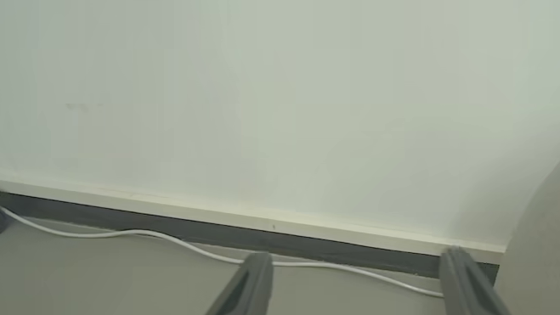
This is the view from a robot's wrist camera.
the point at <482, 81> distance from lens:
444 mm
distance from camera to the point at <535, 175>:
473 mm
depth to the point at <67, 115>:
651 mm
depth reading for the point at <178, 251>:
673 mm
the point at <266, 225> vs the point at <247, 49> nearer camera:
the point at <247, 49>
